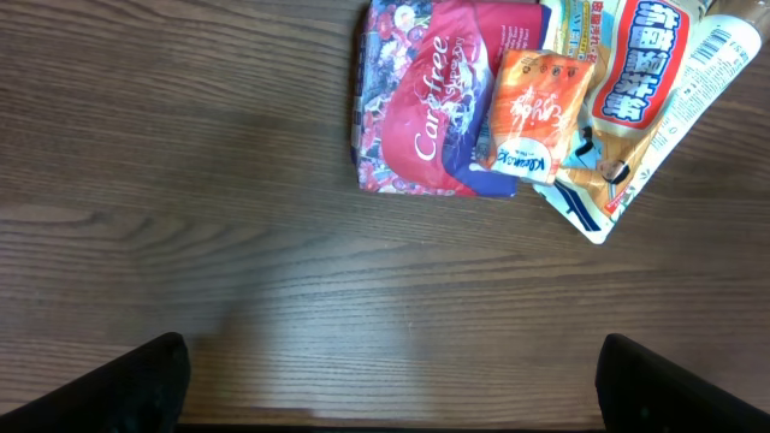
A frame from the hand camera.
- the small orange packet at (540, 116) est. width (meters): 0.051
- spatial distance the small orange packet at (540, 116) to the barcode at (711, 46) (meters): 0.167
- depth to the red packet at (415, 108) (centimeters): 25.3
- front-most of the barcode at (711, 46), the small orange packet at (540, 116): small orange packet
